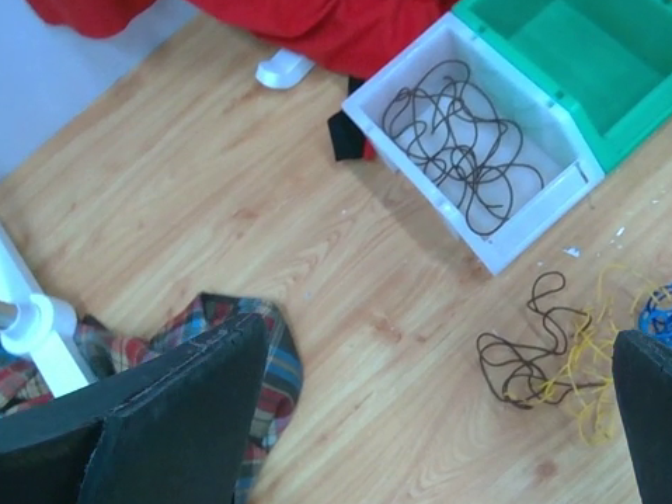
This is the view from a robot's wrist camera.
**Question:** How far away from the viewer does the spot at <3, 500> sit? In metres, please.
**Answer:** about 0.067 metres

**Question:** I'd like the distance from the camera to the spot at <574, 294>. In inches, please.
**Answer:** about 18.3 inches

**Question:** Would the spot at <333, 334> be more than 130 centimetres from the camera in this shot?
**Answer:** no

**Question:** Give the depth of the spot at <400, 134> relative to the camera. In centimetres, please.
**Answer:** about 55.5 centimetres

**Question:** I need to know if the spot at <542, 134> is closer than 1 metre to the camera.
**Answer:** yes

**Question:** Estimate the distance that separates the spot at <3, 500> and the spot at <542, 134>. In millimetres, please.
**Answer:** about 475 millimetres

